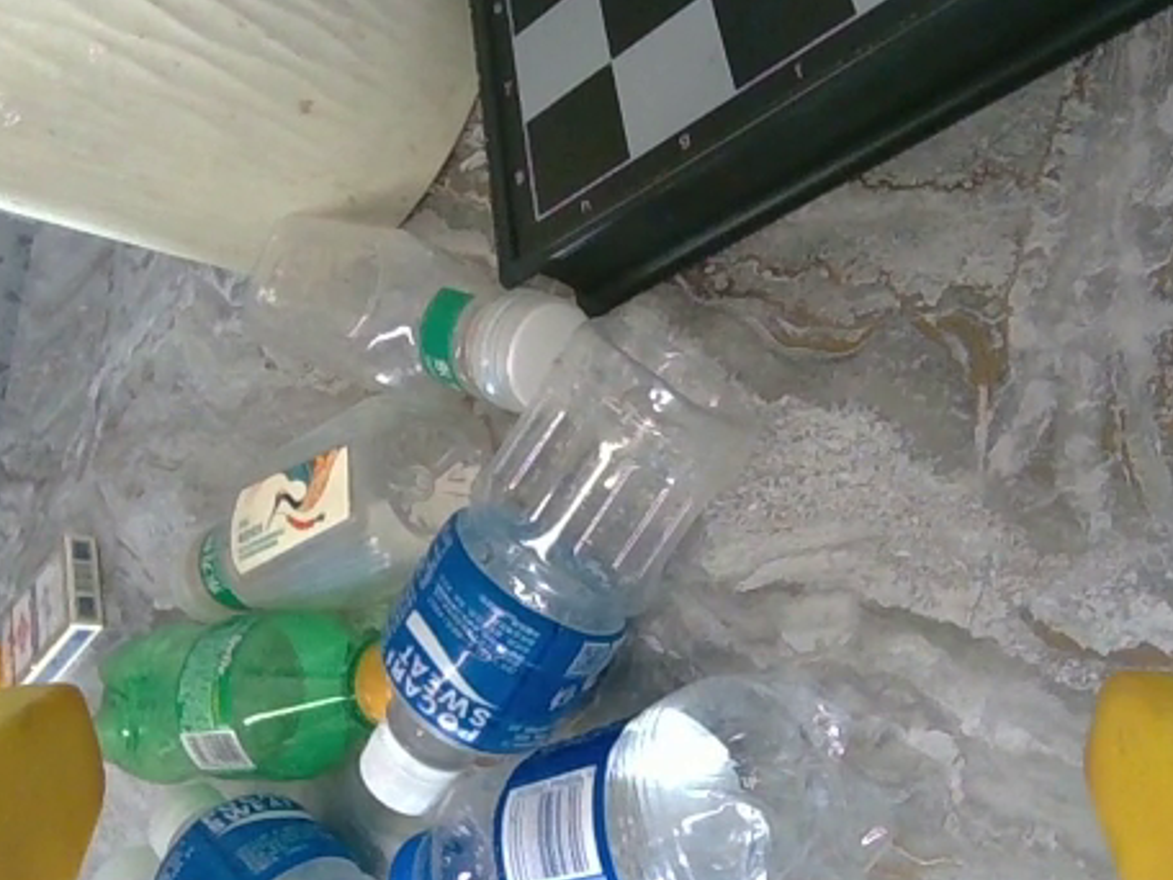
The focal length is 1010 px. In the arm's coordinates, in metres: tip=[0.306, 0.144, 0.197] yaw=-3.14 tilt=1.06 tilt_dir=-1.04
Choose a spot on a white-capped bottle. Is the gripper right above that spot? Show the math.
White-capped bottle: pixel (415, 317)
Where the gripper would land: (1155, 752)
Offset right in the picture: about -0.189 m
Offset up in the picture: about 0.145 m
Picture right, in the arm's axes = (cos(yaw), sin(yaw)) = (cos(-3.14), sin(-3.14)) = (-1.000, -0.002)
Picture up, in the arm's axes = (-sin(yaw), cos(yaw)) = (0.002, -1.000)
Move = offset right * picture right + offset up * picture up = -0.189 * (-1.000, -0.002) + 0.145 * (0.002, -1.000) = (0.189, -0.145) m
New position = tip + move = (0.306, 0.144) + (0.189, -0.145) = (0.495, -0.001) m
Length of the move = sqrt(0.189^2 + (-0.145)^2) = 0.238 m
Lined up (within 0.02 m)? 0.238 >= 0.02, so no
